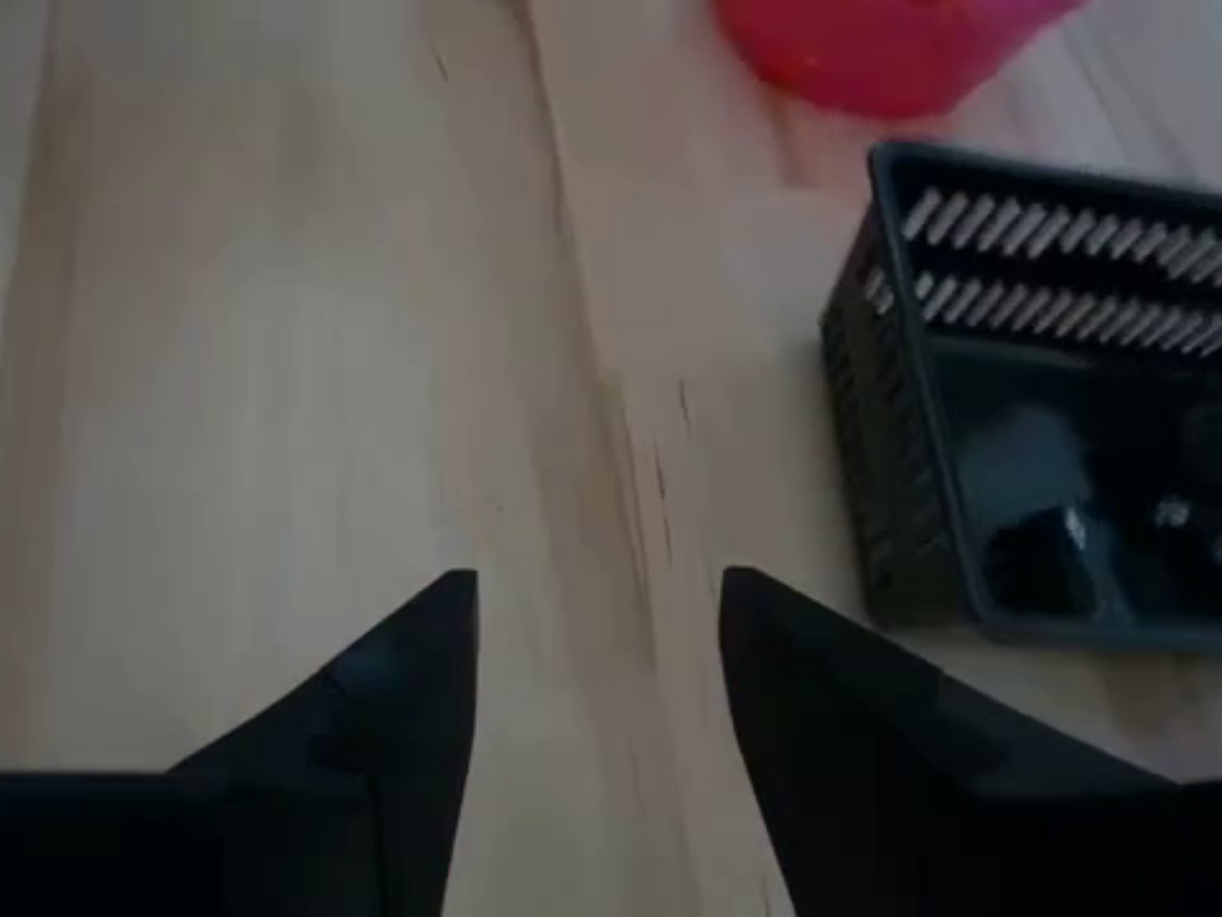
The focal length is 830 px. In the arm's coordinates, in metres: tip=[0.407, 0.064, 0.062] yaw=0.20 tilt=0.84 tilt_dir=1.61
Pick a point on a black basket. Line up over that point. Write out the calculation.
Black basket: pixel (1073, 327)
Going straight down, the gripper lands at: (509, 701)
Offset right in the image ≈ 0.154 m
Offset up in the image ≈ 0.102 m
Image right, in the arm's axes = (cos(yaw), sin(yaw)) = (cos(0.20), sin(0.20)) = (0.980, 0.199)
Image up, in the arm's axes = (-sin(yaw), cos(yaw)) = (-0.199, 0.980)
Move = offset right × image right + offset up × image up = 0.154 × (0.980, 0.199) + 0.102 × (-0.199, 0.980) = (0.131, 0.131) m
Target = tip + move = (0.407, 0.064) + (0.131, 0.131) = (0.538, 0.195) m
Length of the move = √(0.131² + 0.131²) = 0.185 m
Lined up already (within 0.02 m)? 0.185 ≥ 0.02, so no
